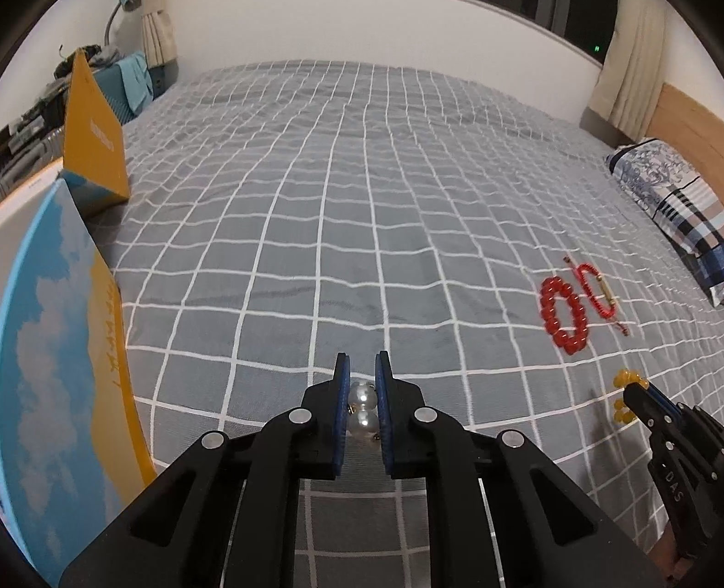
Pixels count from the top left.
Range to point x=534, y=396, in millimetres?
162
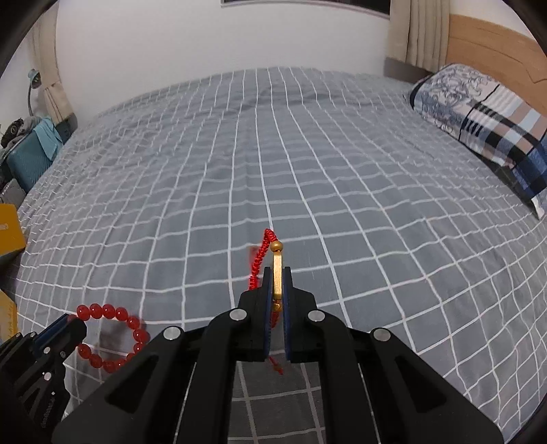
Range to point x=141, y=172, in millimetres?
363
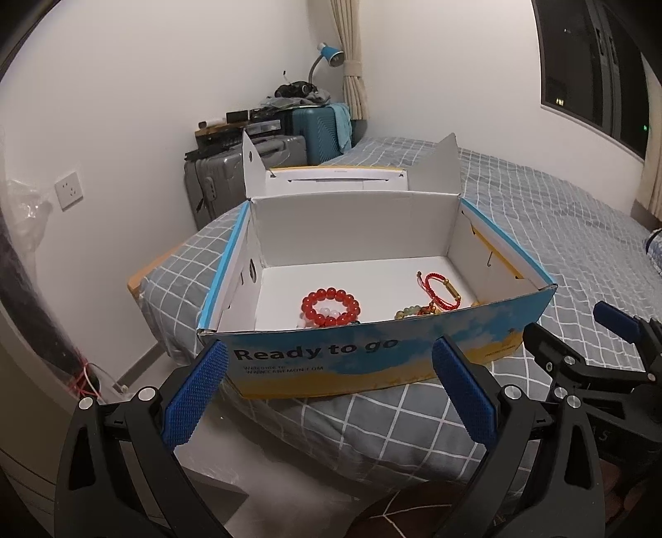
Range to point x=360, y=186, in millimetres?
574
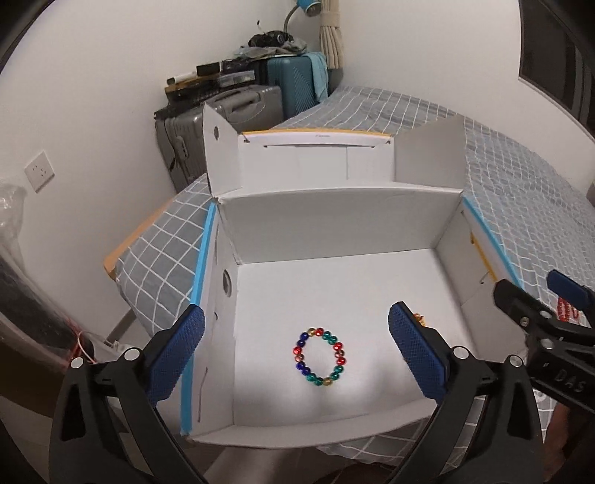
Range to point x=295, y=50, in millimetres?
740
